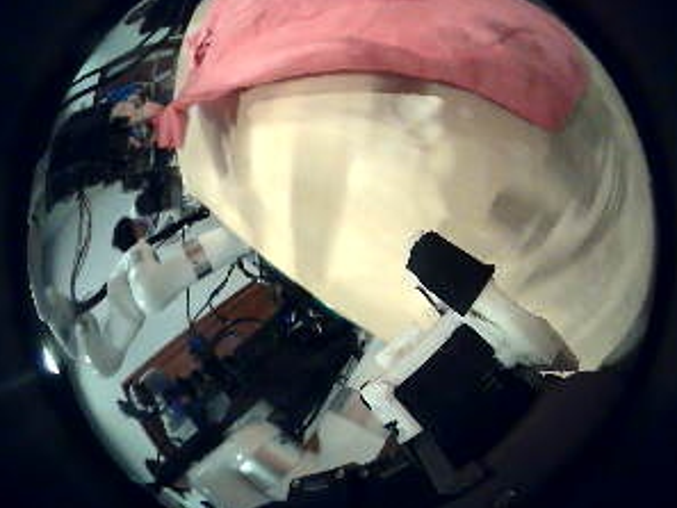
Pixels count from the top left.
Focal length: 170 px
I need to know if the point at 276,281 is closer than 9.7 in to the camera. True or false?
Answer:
false
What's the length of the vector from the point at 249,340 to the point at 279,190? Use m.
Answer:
0.287
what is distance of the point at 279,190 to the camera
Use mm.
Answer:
202
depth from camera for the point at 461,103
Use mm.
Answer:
68
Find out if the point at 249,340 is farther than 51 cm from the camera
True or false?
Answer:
false
